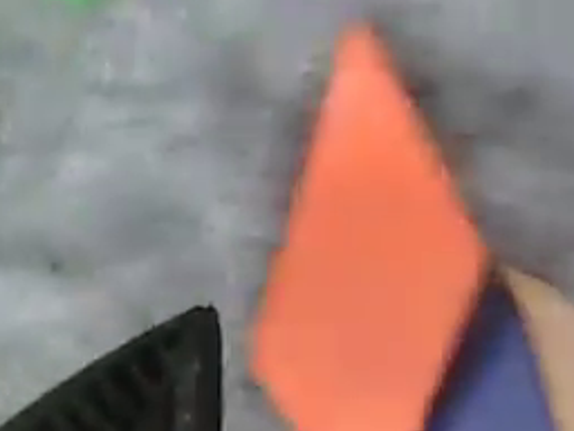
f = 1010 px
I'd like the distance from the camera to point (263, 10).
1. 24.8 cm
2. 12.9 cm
2.

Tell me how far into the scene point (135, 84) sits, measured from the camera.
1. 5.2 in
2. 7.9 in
1.

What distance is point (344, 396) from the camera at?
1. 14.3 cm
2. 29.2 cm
1.

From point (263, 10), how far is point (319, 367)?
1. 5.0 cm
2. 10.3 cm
1.

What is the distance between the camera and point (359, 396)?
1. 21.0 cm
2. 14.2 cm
2.

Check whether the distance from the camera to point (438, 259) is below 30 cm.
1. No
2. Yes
2.

